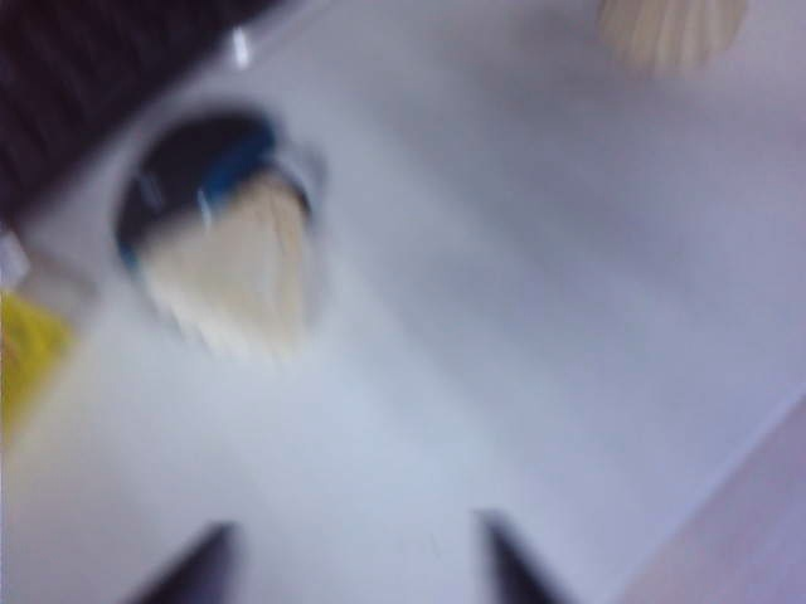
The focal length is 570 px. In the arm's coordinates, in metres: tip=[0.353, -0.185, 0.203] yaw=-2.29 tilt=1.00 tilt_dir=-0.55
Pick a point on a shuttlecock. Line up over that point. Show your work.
Shuttlecock: pixel (659, 37)
Going straight down, the gripper lands at: (477, 569)
Gap right in the image ≈ 0.091 m
Gap up in the image ≈ 0.209 m
Image right, in the arm's axes = (cos(yaw), sin(yaw)) = (cos(-2.29), sin(-2.29)) = (-0.659, -0.752)
Image up, in the arm's axes = (-sin(yaw), cos(yaw)) = (0.752, -0.659)
Move = gap right * image right + gap up * image up = 0.091 * (-0.659, -0.752) + 0.209 * (0.752, -0.659) = (0.097, -0.206) m
Goal = tip + move = (0.353, -0.185) + (0.097, -0.206) = (0.450, -0.391) m
Length of the move = sqrt(0.097^2 + (-0.206)^2) = 0.228 m
Lined up before moving (within 0.02 m)? 0.228 >= 0.02, so no
